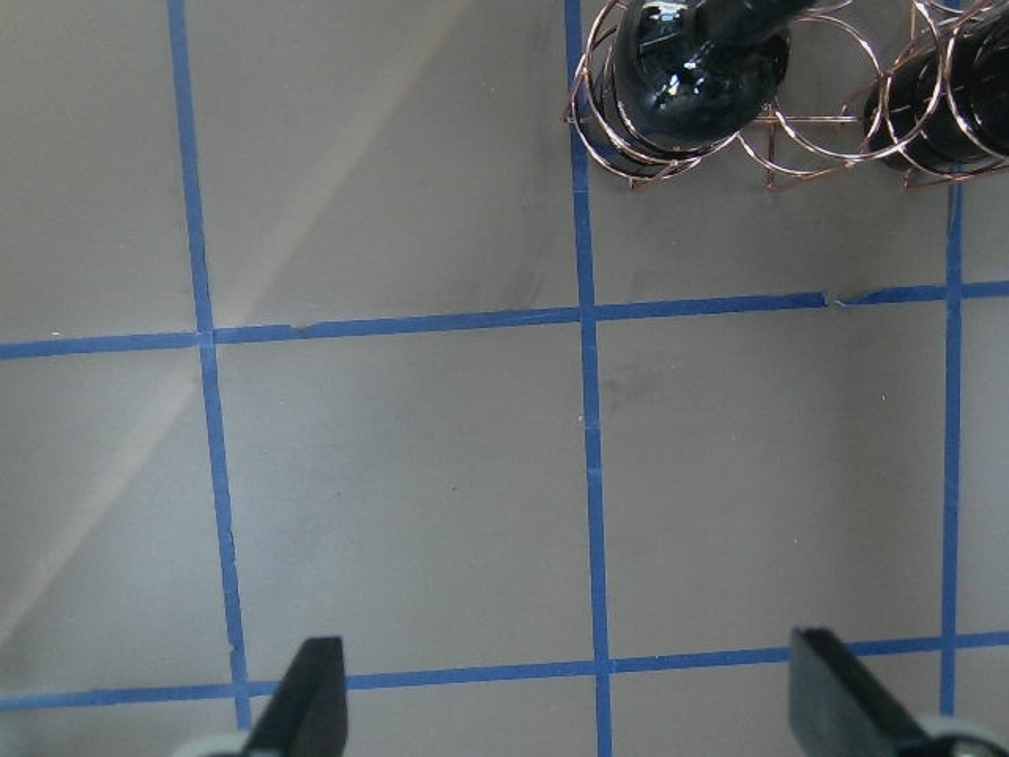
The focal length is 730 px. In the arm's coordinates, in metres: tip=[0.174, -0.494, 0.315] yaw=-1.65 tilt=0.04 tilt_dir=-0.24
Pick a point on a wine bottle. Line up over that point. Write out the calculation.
Wine bottle: pixel (699, 63)
Spot straight below the gripper: (525, 440)
Gap right in the image ≈ 0.065 m
Gap up in the image ≈ 0.171 m
Image right, in the arm's axes = (cos(yaw), sin(yaw)) = (cos(-1.65), sin(-1.65)) = (-0.079, -0.997)
Image up, in the arm's axes = (-sin(yaw), cos(yaw)) = (0.997, -0.079)
Move = gap right × image right + gap up × image up = 0.065 × (-0.079, -0.997) + 0.171 × (0.997, -0.079) = (0.165, -0.078) m
Target = tip + move = (0.174, -0.494) + (0.165, -0.078) = (0.339, -0.572) m
Distance to move = √(0.165² + (-0.078)²) = 0.183 m
Lined up before the move (within 0.02 m)? 0.183 ≥ 0.02, so no
